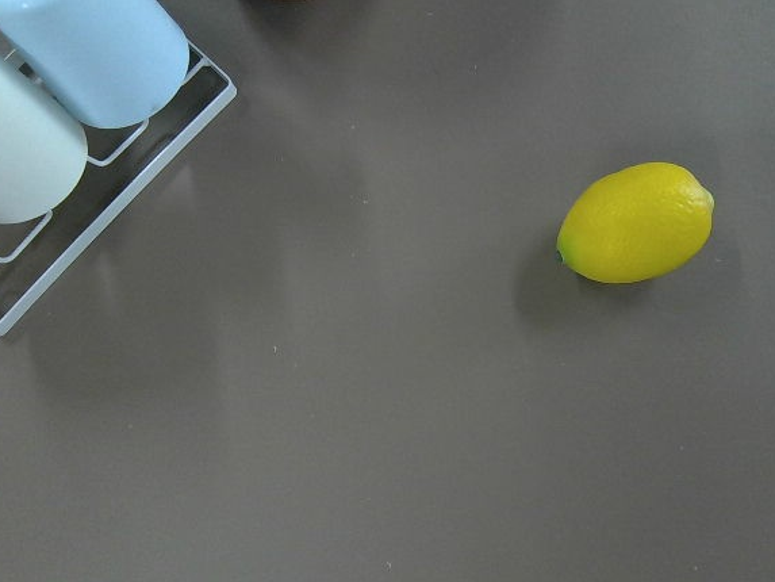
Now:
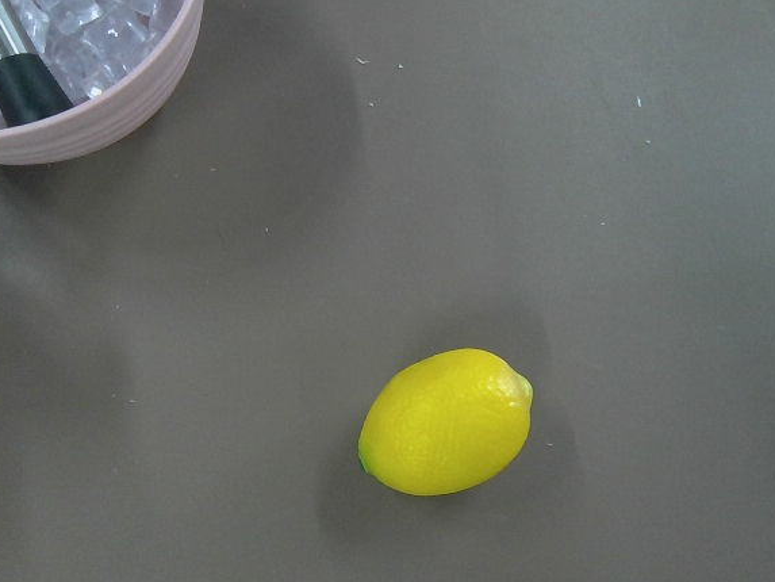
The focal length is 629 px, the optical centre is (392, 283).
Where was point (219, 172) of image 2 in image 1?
[435, 16]
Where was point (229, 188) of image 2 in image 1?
[443, 30]
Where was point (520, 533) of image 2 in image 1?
[687, 331]
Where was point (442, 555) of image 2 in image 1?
[619, 342]
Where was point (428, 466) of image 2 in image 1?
[623, 250]
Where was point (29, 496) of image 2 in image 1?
[286, 269]
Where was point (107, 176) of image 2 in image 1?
[342, 18]
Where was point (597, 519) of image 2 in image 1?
[757, 324]
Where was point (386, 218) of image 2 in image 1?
[579, 59]
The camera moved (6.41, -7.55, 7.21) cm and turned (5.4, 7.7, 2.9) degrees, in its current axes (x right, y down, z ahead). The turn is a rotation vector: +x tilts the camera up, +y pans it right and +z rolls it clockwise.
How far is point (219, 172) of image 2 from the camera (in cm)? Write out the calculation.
In image 1: (435, 16)
Lens distortion: small
Corrected for the turn = (435, 16) rotated by (-5.4, -7.7, -2.9) degrees = (339, 84)
Disparity in x = 339 - 219 = 120 px
Pixels from centre = 339 - 392 = -53 px
Depth = (focal length * move right - pixels from centre * move ahead) / disparity = (629 * 6.41 - (-53) * 7.21) / 120 = (4031.89 - (-382.13)) / 120 = 4414.02 / 120 = 36.8 cm
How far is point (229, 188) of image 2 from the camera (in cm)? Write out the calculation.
In image 1: (443, 30)
Lens distortion: small
Corrected for the turn = (443, 30) rotated by (-5.4, -7.7, -2.9) degrees = (347, 97)
Disparity in x = 347 - 229 = 118 px
Pixels from centre = 347 - 392 = -45 px
Depth = (focal length * move right - pixels from centre * move ahead) / disparity = (629 * 6.41 - (-45) * 7.21) / 118 = (4031.89 - (-324.45)) / 118 = 4356.34 / 118 = 36.9 cm
